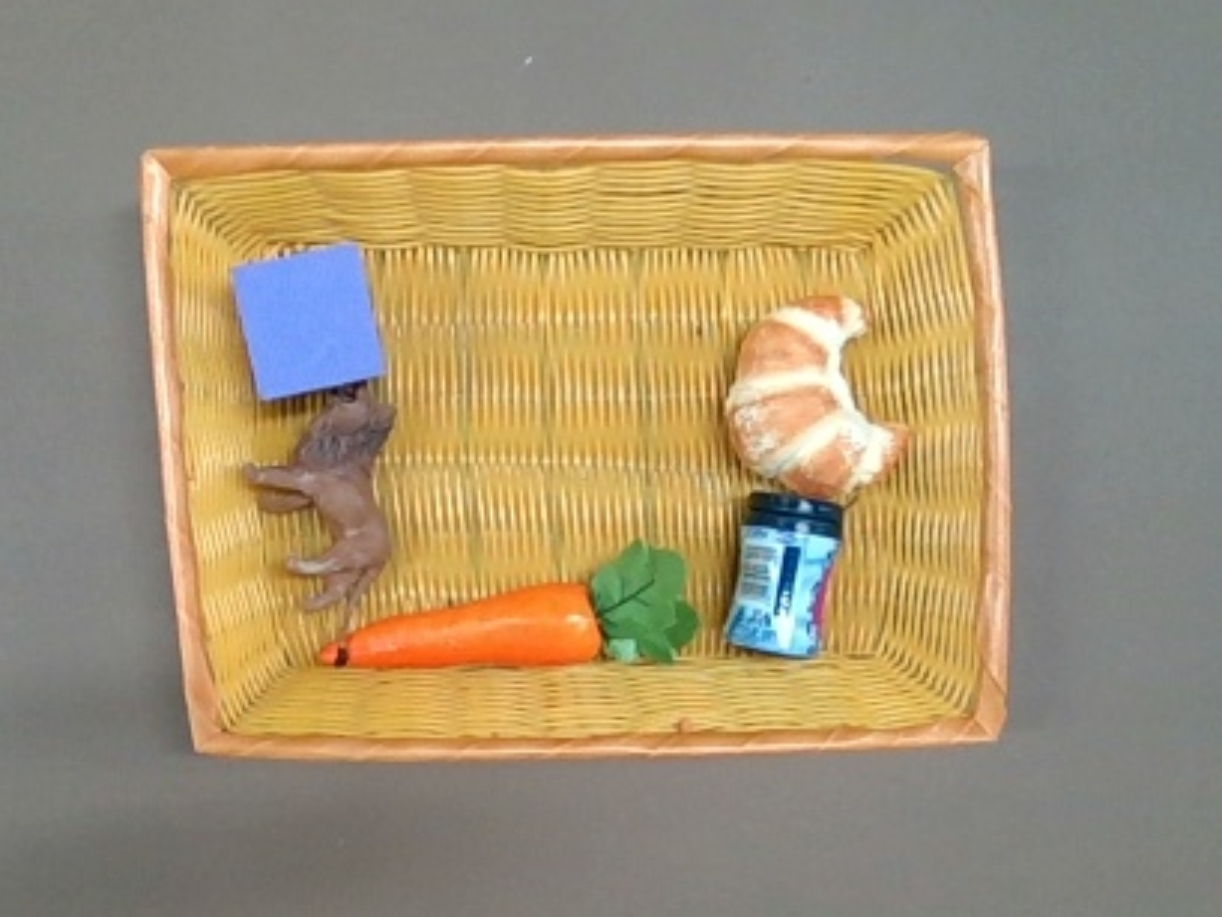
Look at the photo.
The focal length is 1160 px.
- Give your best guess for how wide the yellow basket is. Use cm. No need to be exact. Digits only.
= 39
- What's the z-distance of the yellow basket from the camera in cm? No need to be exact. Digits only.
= 59
